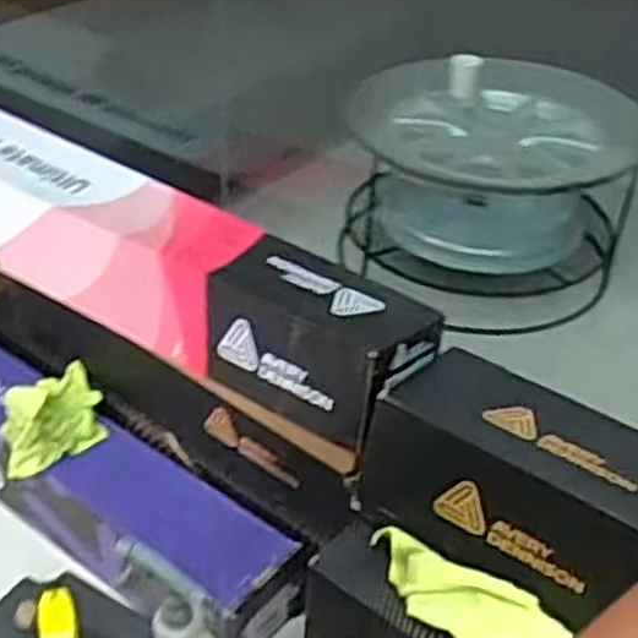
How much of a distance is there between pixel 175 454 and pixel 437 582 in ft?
2.20

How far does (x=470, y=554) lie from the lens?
125.9 centimetres

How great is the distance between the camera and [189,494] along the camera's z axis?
170.1 cm

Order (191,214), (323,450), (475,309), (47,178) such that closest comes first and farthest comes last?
(323,450) → (191,214) → (47,178) → (475,309)

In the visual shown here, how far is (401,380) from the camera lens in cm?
130.6

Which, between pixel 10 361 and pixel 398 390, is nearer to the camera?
pixel 398 390

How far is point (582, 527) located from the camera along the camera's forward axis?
119.6 cm

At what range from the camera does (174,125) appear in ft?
6.67

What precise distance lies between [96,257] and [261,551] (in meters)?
0.60

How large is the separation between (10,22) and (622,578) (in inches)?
88.83

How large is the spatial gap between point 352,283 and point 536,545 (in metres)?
0.49

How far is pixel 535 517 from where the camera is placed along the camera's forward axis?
121.9 cm

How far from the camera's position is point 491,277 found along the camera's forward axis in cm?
240.8

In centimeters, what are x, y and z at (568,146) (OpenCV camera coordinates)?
(60.9, -42.3, 236.6)

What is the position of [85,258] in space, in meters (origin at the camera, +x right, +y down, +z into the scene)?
(-0.421, -0.108, 1.664)

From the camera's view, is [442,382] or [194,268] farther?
[194,268]

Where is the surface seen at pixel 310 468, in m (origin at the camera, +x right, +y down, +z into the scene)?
(-0.015, 0.247, 1.548)

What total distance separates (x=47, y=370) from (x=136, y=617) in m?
0.85

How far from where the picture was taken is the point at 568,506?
3.935ft

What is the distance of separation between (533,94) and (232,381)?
144.5 cm

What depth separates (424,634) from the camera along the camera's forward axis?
1.24 metres

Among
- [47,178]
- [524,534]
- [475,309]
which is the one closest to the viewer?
[524,534]

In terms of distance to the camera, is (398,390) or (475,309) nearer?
(398,390)
